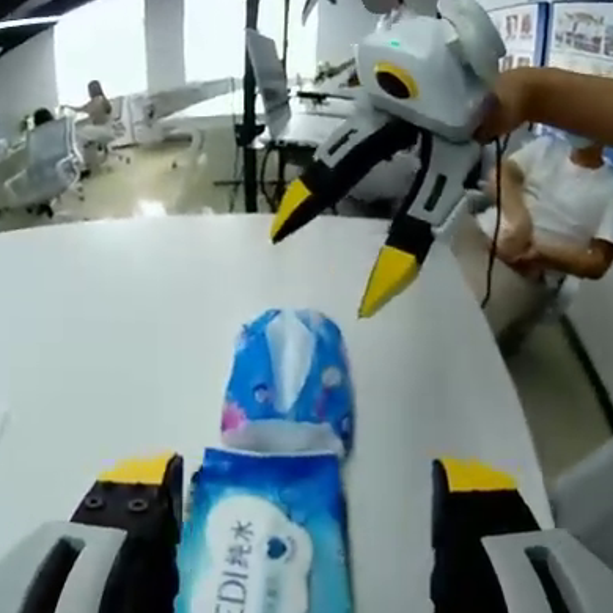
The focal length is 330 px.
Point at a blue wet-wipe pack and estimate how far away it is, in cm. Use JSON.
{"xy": [288, 396], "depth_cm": 24.5}
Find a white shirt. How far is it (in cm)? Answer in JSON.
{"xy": [576, 203], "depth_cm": 73.1}
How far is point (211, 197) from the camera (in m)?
2.419
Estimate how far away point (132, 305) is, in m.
0.394
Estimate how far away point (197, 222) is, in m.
0.563
